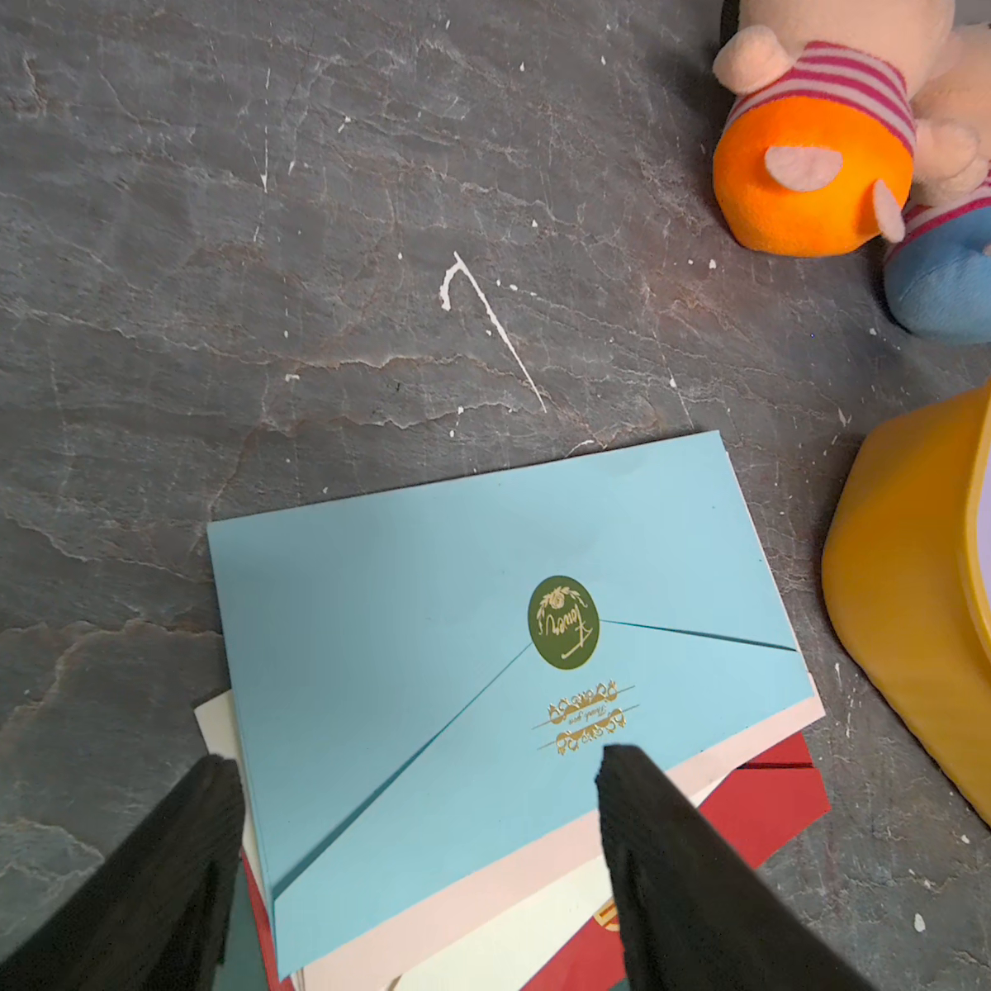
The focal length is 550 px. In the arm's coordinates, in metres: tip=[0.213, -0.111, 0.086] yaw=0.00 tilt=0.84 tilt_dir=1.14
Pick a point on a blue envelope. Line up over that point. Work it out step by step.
Blue envelope: at (474, 628)
Where the gripper would land: (310, 727)
Offset right in the picture: about 0.055 m
Offset up in the picture: about 0.027 m
Picture right, in the arm's axes = (cos(yaw), sin(yaw)) = (cos(0.00), sin(0.00)) = (1.000, 0.000)
Picture up, in the arm's axes = (-sin(yaw), cos(yaw)) = (0.000, 1.000)
Move = offset right * picture right + offset up * picture up = 0.055 * (1.000, 0.000) + 0.027 * (0.000, 1.000) = (0.055, 0.027) m
Goal = tip + move = (0.213, -0.111) + (0.055, 0.027) = (0.268, -0.084) m
Length of the move = sqrt(0.055^2 + 0.027^2) = 0.061 m
Lined up already (within 0.02 m)? 0.061 >= 0.02, so no
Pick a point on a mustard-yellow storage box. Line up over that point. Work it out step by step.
Mustard-yellow storage box: at (903, 583)
Where the gripper would land: (310, 727)
Offset right in the picture: about 0.233 m
Offset up in the picture: about 0.043 m
Picture right, in the arm's axes = (cos(yaw), sin(yaw)) = (cos(0.00), sin(0.00)) = (1.000, 0.000)
Picture up, in the arm's axes = (-sin(yaw), cos(yaw)) = (0.000, 1.000)
Move = offset right * picture right + offset up * picture up = 0.233 * (1.000, 0.000) + 0.043 * (0.000, 1.000) = (0.233, 0.043) m
Goal = tip + move = (0.213, -0.111) + (0.233, 0.043) = (0.446, -0.068) m
Length of the move = sqrt(0.233^2 + 0.043^2) = 0.237 m
Lined up already (within 0.02 m)? 0.237 >= 0.02, so no
